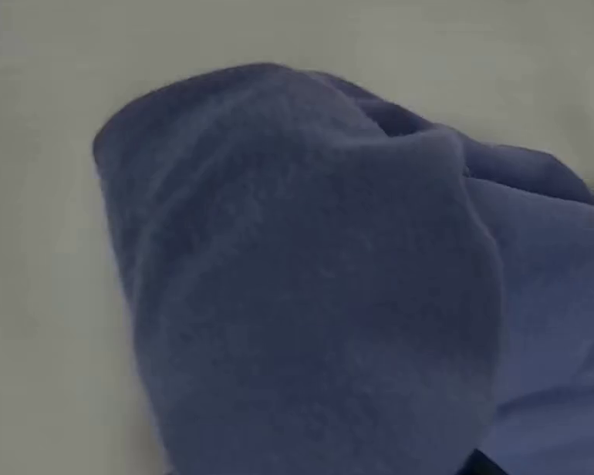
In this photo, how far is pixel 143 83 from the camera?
19.2 cm

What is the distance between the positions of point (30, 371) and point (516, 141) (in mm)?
242

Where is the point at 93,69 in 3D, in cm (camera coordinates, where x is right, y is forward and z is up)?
(-10.4, 19.6, 8.3)

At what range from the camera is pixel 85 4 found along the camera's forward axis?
206 mm

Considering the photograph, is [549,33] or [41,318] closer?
[41,318]

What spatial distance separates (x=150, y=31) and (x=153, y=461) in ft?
0.650

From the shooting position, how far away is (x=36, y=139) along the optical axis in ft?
0.620

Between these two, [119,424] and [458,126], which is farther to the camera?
[458,126]

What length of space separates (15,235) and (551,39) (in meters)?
0.288

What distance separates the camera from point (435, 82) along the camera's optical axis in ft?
0.616

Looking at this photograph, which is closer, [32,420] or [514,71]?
[32,420]

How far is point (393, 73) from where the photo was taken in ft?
0.621

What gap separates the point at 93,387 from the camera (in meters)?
0.164

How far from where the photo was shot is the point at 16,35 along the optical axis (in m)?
0.205

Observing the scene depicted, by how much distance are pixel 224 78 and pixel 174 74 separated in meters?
0.027

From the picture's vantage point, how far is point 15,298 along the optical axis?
173mm

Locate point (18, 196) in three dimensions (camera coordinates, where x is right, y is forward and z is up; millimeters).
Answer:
(-134, 183, 19)

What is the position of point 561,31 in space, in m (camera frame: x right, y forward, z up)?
(0.144, 0.194, 0.116)

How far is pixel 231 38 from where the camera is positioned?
7.72 inches

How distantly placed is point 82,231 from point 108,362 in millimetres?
56

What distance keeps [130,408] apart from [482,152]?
0.181m
